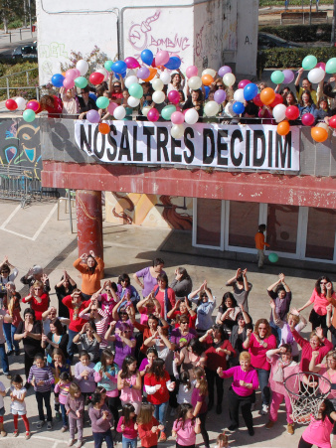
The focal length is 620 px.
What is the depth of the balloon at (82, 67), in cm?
1136.7
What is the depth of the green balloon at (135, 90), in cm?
1077.3
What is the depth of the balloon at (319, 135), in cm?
1021.5
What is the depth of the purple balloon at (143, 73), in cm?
1090.6
